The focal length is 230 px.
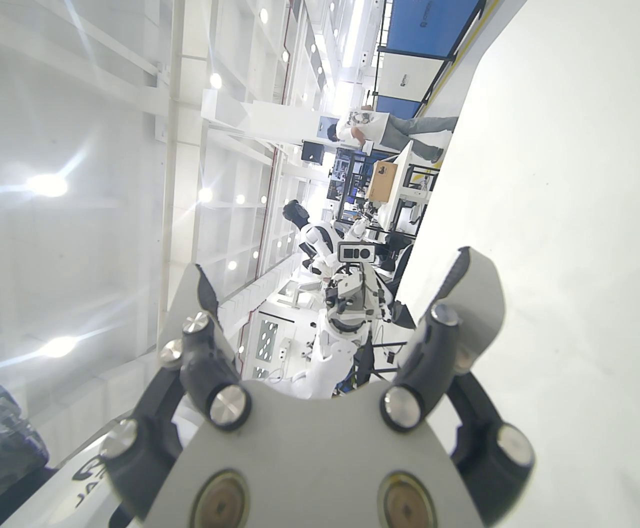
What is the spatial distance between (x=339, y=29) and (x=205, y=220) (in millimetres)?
4955

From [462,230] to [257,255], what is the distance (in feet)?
18.26

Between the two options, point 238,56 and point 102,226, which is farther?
point 238,56

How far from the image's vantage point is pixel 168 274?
143.66 inches

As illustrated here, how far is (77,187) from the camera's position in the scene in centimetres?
256.6

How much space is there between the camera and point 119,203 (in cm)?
299.6

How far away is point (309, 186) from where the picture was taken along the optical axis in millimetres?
5844

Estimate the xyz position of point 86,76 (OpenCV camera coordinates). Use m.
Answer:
(-2.744, -1.874, 2.412)

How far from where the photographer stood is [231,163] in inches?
163.67

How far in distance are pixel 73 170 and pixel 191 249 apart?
1.54 m

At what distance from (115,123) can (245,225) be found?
8.135 ft

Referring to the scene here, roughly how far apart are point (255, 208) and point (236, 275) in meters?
1.56

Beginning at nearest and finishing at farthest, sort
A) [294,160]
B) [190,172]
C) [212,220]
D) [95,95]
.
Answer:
[95,95] < [190,172] < [212,220] < [294,160]

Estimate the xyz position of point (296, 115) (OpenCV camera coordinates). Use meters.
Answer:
(-0.689, -2.263, 3.824)

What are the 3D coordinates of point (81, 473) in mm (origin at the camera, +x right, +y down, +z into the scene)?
(-351, 311, 298)

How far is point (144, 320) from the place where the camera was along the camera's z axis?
3.73 m

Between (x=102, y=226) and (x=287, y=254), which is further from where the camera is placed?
(x=287, y=254)

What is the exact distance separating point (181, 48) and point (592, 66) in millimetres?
4445

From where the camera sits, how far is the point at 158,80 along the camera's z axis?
3.11 metres

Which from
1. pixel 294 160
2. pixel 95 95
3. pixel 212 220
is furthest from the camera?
pixel 294 160

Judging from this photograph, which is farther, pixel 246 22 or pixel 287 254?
pixel 287 254

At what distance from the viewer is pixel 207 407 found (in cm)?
6.4

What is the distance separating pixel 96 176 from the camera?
270.4 cm
